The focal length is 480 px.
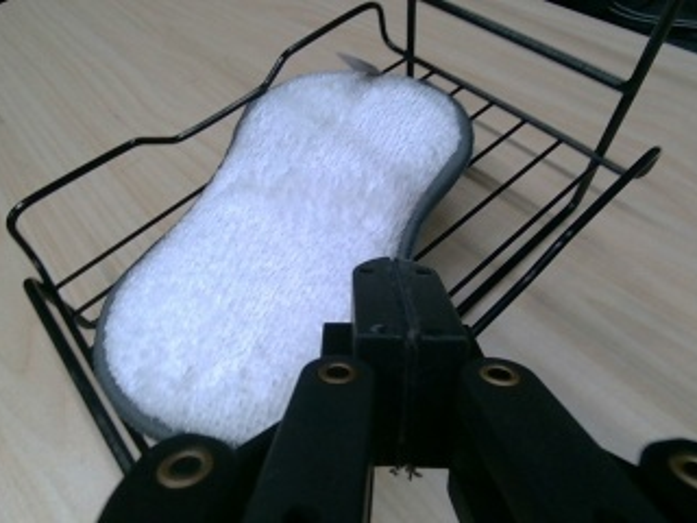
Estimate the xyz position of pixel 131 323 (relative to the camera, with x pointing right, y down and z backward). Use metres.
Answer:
(-0.066, 0.019, -0.143)

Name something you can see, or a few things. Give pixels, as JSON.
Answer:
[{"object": "wire rack", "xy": [101, 164]}, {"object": "white sponge", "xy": [297, 251]}]

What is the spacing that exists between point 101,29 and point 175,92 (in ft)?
0.374

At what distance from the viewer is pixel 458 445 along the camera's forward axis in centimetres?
7.3

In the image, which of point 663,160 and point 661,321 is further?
point 663,160

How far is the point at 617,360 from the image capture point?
0.175m

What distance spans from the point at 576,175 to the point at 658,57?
111 mm

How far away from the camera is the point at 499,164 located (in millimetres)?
235

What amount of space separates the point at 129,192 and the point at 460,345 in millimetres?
227

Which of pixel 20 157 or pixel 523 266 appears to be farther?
pixel 20 157

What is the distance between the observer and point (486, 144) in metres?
0.244

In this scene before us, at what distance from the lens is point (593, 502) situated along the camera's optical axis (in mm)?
47

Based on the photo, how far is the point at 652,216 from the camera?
20.9cm

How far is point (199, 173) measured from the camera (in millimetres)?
254

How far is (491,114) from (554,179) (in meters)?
0.054

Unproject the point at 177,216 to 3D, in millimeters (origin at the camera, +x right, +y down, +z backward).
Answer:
(-86, -22, -237)

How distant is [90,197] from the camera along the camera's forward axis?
25.1 centimetres

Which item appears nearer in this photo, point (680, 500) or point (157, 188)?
point (680, 500)
